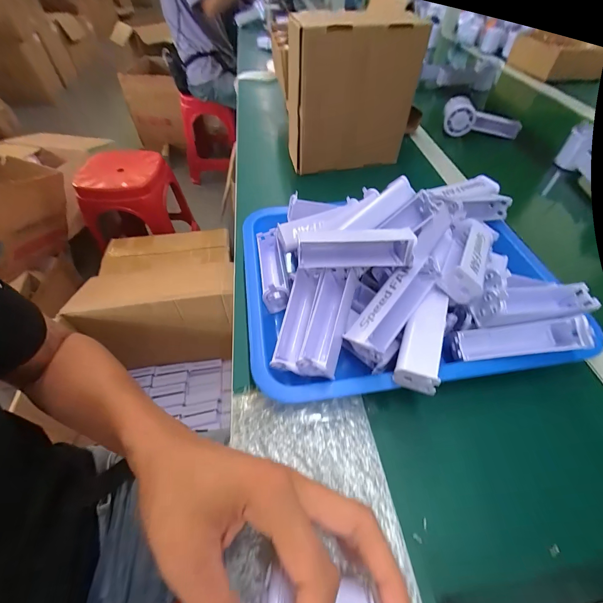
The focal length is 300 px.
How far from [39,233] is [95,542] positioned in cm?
102.1

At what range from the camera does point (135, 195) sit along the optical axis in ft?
3.608

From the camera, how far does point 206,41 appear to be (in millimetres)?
1491

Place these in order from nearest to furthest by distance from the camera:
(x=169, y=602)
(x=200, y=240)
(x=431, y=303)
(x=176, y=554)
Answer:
(x=176, y=554), (x=431, y=303), (x=169, y=602), (x=200, y=240)

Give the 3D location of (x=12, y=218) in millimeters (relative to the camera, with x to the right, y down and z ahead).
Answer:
(-882, -254, 930)

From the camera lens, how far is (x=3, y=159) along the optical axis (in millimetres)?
1025

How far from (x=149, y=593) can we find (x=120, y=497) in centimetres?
10.6

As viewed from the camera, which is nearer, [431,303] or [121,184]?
[431,303]

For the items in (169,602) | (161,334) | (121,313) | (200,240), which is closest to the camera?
(169,602)

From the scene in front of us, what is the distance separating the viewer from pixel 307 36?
38.2 cm

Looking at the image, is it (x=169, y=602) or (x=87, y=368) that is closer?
(x=87, y=368)

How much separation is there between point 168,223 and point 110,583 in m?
1.056

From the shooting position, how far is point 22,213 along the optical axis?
3.111ft

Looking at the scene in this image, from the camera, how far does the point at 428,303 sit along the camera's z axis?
270 mm

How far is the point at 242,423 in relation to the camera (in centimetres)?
25.9

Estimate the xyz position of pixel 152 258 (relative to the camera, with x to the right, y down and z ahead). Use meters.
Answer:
(-0.462, -0.134, 0.941)

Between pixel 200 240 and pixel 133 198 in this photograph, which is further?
pixel 133 198

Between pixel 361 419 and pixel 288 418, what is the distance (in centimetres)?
6.3

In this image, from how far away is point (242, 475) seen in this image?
0.555ft

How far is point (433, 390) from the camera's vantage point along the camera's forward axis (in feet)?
0.787

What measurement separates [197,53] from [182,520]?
2096 mm

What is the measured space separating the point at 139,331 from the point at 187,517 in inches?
30.33

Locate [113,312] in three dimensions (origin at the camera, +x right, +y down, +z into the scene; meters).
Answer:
(-0.469, 0.028, 0.760)
